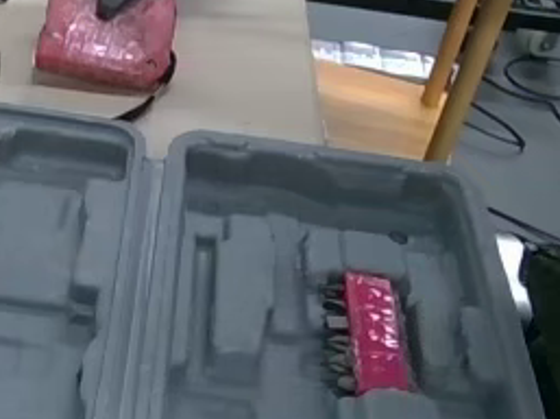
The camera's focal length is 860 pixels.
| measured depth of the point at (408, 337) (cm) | 28.8 |
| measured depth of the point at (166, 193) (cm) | 30.4 |
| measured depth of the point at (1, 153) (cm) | 31.2 |
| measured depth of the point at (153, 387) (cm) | 24.3 |
